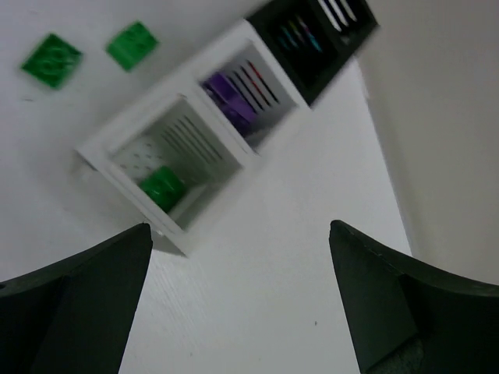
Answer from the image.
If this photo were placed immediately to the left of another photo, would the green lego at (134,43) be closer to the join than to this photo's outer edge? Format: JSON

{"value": "no"}

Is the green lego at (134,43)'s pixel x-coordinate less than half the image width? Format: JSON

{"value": "yes"}

